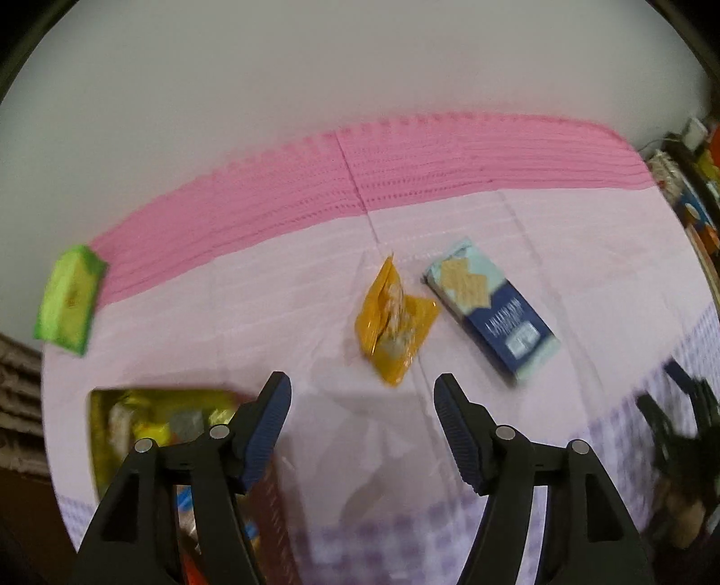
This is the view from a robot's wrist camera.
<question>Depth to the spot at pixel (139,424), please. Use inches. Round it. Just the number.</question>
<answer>6</answer>
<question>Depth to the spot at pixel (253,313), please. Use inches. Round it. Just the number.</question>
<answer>9</answer>
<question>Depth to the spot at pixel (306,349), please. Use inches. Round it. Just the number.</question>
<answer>8</answer>
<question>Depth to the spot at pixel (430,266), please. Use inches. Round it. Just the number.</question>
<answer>8</answer>
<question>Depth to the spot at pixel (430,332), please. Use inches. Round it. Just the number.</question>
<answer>8</answer>
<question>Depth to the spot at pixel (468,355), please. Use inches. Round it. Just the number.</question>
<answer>8</answer>
